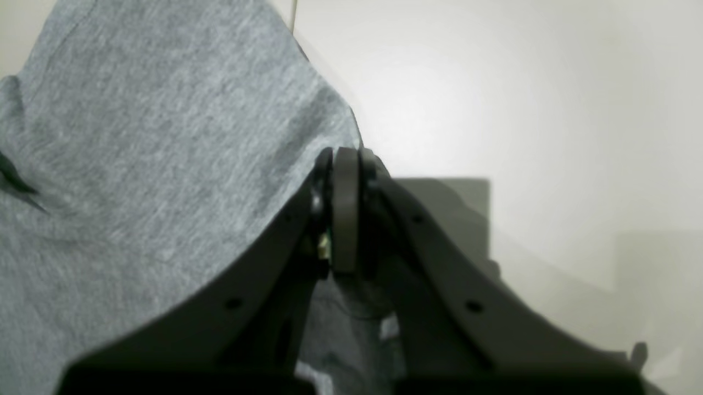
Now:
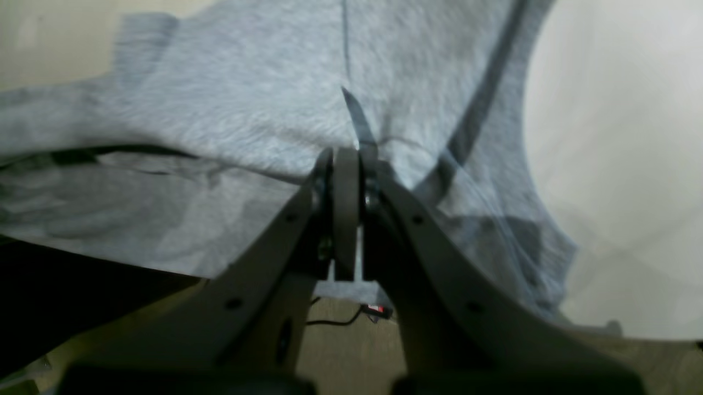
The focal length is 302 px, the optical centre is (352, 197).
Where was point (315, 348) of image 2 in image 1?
out of view
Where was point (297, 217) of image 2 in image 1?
on the gripper
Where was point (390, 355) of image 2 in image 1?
out of view
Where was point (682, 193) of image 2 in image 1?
out of view
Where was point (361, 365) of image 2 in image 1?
out of view
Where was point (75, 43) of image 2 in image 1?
out of view
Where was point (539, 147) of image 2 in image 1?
out of view
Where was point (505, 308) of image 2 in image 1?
on the gripper
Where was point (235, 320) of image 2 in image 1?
on the gripper
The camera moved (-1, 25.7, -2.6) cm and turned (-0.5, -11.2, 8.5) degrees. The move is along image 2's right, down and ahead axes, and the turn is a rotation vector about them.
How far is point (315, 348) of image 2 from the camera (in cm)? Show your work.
Match in image 1: out of view, so can't triangulate
Depth ≈ 114.1 cm
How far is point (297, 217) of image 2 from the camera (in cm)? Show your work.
Match in image 1: it moves with the camera, so can't triangulate
Depth ≈ 8.5 cm
